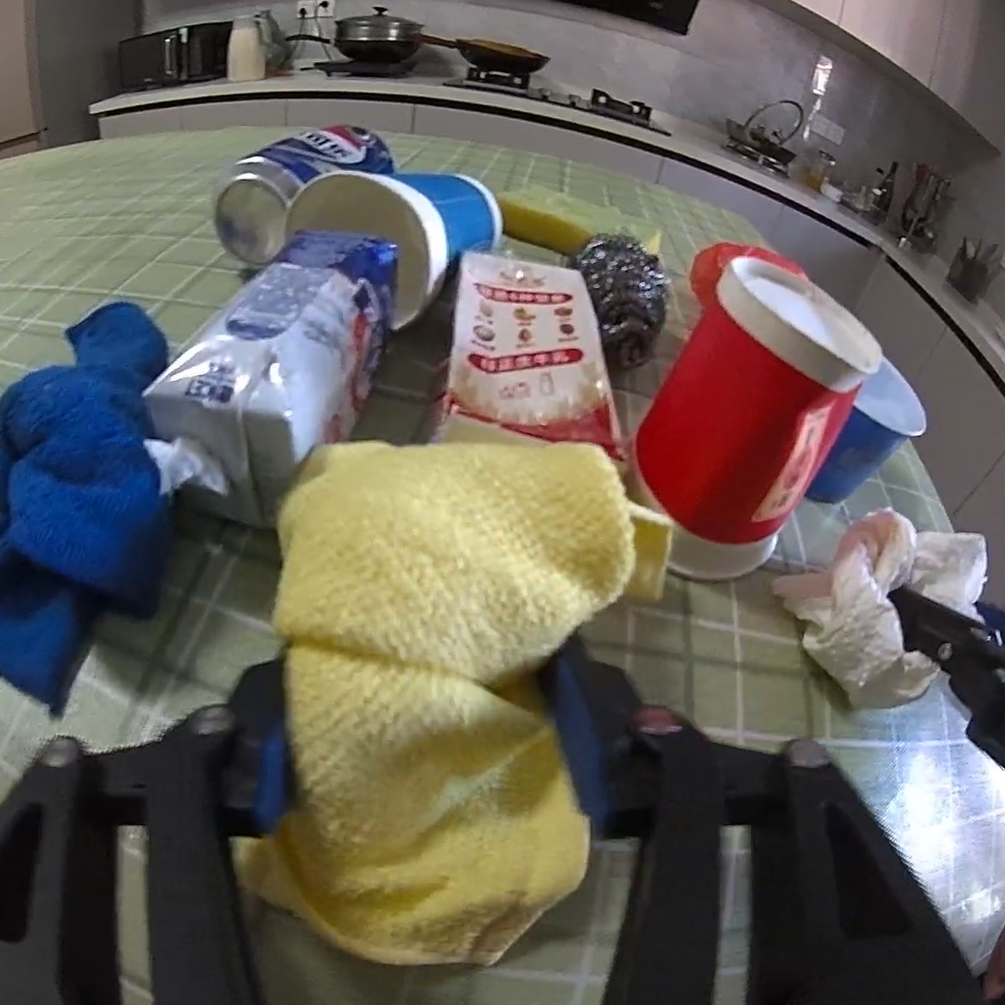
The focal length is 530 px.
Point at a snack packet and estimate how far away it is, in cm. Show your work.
Pixel: (531, 345)
Edges: (452, 338), (605, 365)
Size in the image = √((605 - 452)² + (365 - 338)²) = 155 px
Real size ≈ 4.9 cm
Depth = focal length × real size / size in the image = 530 × 4.9 / 155 = 16.8 cm
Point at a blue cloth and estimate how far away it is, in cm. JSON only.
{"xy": [74, 484], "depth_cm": 10.5}
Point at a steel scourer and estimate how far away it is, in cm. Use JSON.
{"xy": [622, 295], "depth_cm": 18.8}
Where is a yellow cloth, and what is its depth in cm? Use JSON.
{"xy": [445, 571], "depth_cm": 8.7}
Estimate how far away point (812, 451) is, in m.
0.114
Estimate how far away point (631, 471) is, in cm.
15.0
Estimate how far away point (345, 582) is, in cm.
8.6
